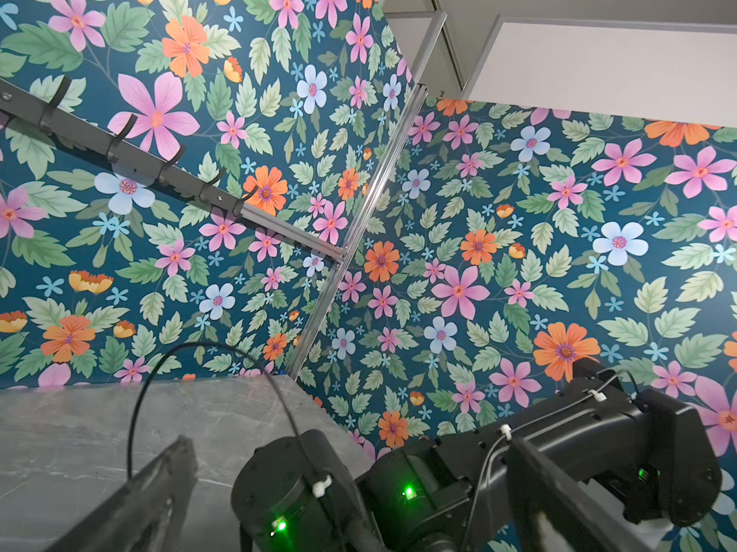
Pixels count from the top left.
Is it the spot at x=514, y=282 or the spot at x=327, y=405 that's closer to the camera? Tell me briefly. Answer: The spot at x=514, y=282 is in front.
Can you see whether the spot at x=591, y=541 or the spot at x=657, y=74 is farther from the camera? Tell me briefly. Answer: The spot at x=657, y=74 lies farther out.
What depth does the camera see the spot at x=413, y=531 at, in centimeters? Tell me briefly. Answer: Depth: 21.6 cm.
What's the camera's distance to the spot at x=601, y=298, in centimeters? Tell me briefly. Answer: Its depth is about 68.8 cm.
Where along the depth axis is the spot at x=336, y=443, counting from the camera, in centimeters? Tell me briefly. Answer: About 77.9 cm from the camera.
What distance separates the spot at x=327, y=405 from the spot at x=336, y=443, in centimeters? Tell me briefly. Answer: Approximately 19.5 cm.
